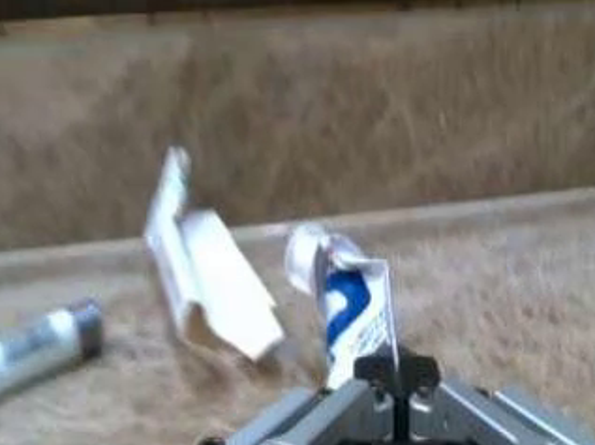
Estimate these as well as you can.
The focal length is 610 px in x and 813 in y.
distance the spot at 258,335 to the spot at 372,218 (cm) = 19
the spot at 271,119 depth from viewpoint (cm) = 48
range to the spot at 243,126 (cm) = 48
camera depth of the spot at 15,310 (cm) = 42
